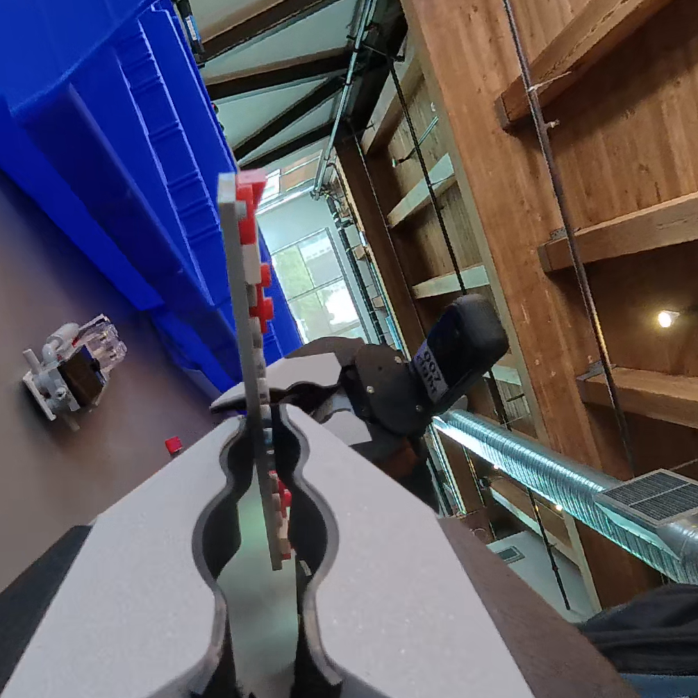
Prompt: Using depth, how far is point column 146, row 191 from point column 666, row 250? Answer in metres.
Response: 4.59 m

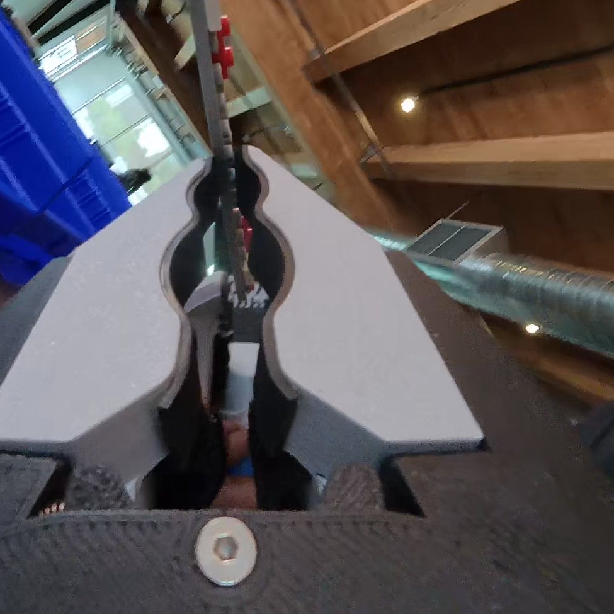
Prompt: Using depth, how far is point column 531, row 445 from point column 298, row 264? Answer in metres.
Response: 0.04 m

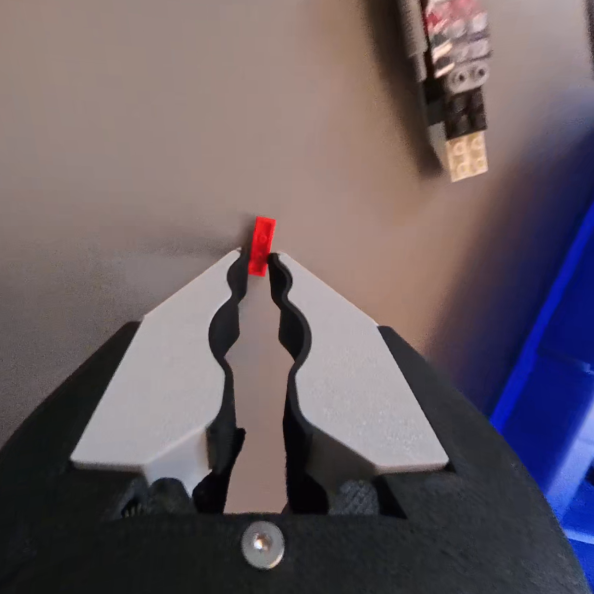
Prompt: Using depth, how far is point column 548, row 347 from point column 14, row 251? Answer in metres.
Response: 0.21 m

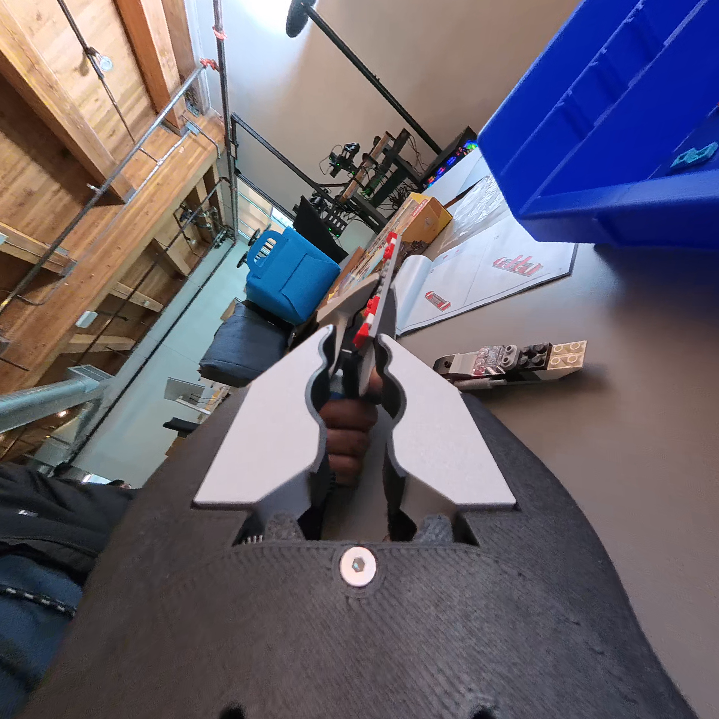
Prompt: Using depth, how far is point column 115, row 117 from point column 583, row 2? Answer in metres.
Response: 5.07 m

